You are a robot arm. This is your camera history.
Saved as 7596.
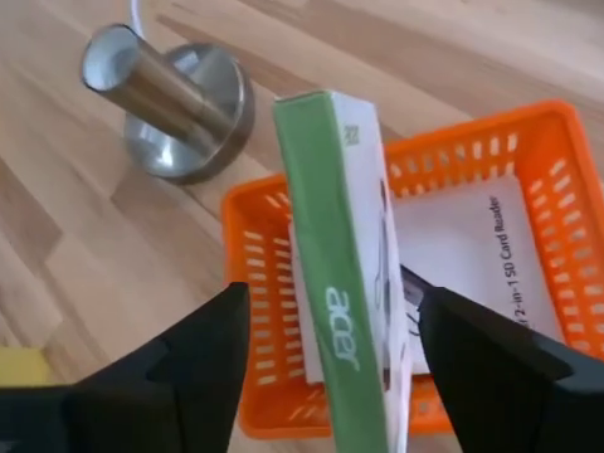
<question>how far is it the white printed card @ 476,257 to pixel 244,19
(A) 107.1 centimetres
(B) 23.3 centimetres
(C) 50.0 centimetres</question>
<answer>(B) 23.3 centimetres</answer>
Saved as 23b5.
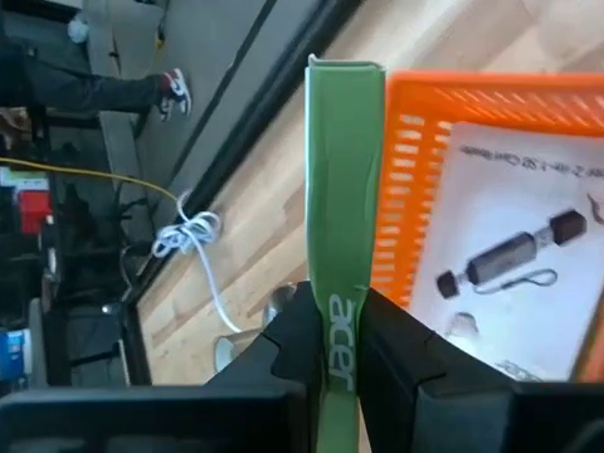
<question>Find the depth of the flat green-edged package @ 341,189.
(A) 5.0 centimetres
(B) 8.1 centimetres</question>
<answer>(B) 8.1 centimetres</answer>
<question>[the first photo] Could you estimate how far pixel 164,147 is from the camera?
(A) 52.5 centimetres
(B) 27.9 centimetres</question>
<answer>(B) 27.9 centimetres</answer>
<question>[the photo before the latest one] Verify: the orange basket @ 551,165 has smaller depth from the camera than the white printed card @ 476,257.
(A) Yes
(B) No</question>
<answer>(A) Yes</answer>
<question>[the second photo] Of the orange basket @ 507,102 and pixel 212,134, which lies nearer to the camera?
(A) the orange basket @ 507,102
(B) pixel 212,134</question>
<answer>(A) the orange basket @ 507,102</answer>
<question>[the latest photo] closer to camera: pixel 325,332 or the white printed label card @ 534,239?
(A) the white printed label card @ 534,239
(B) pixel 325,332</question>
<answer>(B) pixel 325,332</answer>
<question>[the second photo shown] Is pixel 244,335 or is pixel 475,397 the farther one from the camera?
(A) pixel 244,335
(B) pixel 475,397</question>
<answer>(A) pixel 244,335</answer>
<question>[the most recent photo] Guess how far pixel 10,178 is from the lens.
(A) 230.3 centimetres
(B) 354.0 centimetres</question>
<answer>(A) 230.3 centimetres</answer>
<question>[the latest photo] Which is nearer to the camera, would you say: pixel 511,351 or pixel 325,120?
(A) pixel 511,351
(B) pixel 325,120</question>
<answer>(B) pixel 325,120</answer>
